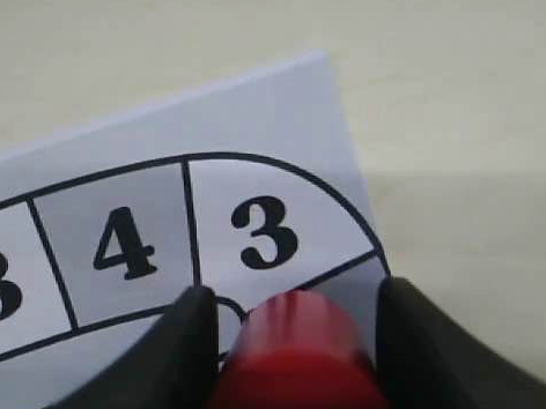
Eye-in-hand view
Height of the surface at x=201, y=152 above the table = 0.0 in
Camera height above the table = 7.0 in
